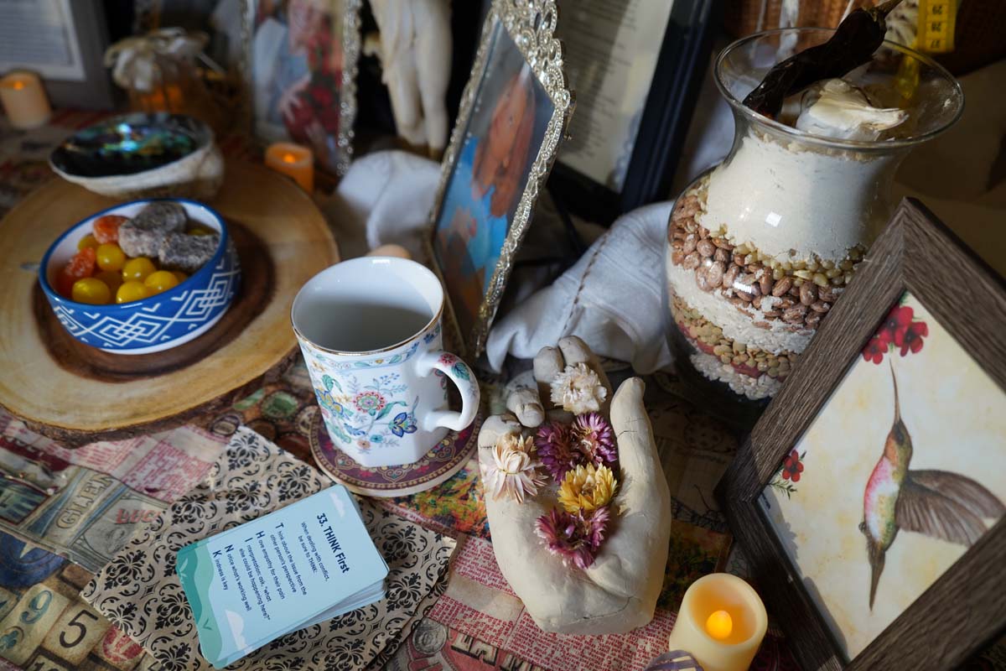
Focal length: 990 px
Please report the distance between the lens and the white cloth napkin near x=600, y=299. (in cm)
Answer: 62.5 cm from the camera.
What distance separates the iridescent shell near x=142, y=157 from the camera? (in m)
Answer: About 0.729 m from the camera.
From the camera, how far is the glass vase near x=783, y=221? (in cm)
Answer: I'd say 50.7 cm.
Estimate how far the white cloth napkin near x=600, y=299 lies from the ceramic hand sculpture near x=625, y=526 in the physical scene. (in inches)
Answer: I get 6.8 in.
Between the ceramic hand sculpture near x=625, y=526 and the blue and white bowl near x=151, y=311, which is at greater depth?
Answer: The blue and white bowl is the more distant one.
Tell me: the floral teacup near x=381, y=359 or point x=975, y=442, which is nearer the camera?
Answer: Point x=975, y=442, I think.
